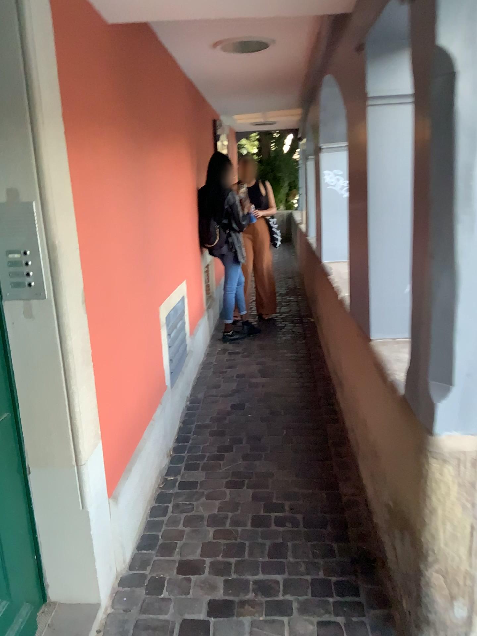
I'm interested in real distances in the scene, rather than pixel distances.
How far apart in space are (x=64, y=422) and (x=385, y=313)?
132 centimetres

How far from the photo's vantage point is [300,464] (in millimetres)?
2650

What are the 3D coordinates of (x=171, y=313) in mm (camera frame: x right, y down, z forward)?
(-385, 12, 3082)

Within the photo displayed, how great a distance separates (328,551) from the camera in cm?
203

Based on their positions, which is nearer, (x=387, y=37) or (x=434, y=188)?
(x=434, y=188)

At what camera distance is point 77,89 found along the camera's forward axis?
5.41 ft

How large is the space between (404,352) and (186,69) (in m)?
2.70

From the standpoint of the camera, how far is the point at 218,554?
2.03 m

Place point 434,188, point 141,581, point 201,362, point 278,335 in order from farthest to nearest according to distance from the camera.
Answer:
point 278,335 → point 201,362 → point 141,581 → point 434,188

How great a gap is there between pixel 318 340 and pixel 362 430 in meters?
2.00

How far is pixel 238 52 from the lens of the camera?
341 centimetres

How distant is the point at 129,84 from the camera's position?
222 cm

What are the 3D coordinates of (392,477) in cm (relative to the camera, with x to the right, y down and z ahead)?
(50, 54, 172)

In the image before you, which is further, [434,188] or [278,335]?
[278,335]

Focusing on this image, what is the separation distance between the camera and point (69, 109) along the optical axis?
5.20 feet

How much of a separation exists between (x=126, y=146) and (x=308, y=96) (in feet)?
9.58

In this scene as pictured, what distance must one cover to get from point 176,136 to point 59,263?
2.02m

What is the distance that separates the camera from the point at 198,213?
4262 mm

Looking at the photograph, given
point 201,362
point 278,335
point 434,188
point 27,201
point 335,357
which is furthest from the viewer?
point 278,335

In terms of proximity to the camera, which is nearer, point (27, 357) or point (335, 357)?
point (27, 357)

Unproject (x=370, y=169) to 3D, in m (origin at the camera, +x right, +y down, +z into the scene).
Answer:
(0.53, -0.57, 2.11)

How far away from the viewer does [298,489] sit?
2.44m

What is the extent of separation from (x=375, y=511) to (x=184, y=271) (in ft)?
6.51
